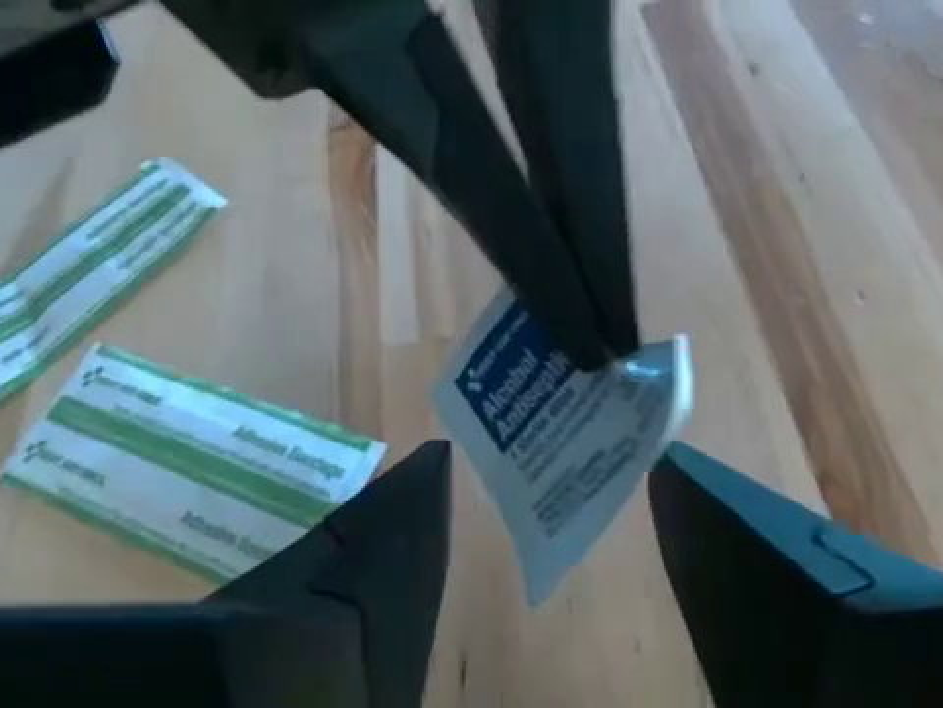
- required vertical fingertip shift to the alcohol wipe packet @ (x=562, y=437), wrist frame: Up 0.8 cm.
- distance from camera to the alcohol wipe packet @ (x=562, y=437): 10.2 cm.
